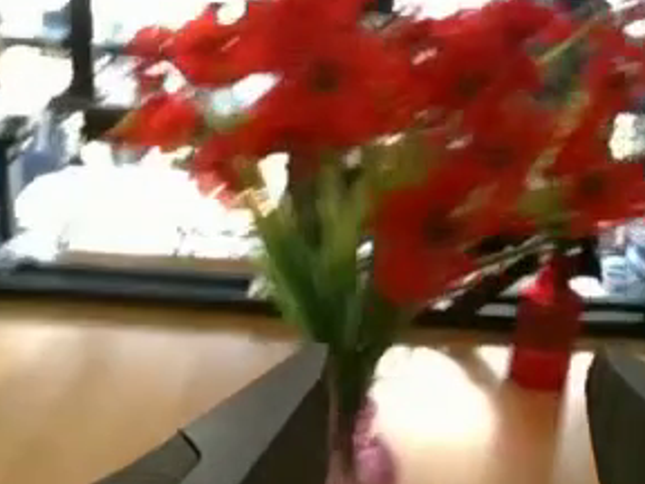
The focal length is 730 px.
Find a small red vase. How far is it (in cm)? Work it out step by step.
Pixel: (549, 303)
Edges: (535, 387), (562, 255)
Size in pixels = √((562 - 535)² + (387 - 255)²) = 135 px
Actual size ≈ 12.6 cm
Distance = focal length × actual size / size in pixels = 730 × 12.6 / 135 = 68.1 cm
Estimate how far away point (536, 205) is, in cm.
20.7
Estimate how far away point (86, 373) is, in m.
0.626
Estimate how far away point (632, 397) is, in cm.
8.6
